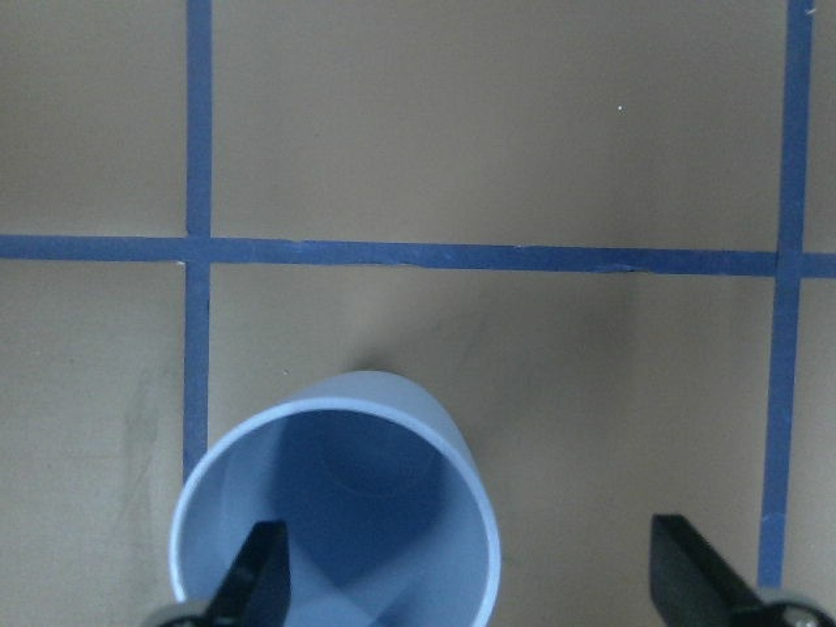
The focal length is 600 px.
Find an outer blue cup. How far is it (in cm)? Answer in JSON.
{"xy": [337, 511], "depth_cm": 22.7}
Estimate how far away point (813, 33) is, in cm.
23.2
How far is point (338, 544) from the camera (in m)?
0.211
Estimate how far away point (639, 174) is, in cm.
23.7
